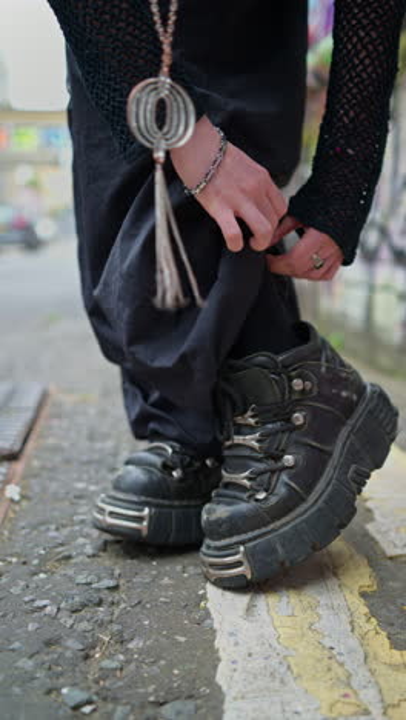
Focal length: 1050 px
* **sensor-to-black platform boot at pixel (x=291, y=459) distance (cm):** 99
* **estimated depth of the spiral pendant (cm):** 91
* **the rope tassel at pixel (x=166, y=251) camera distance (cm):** 92
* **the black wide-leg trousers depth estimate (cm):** 100
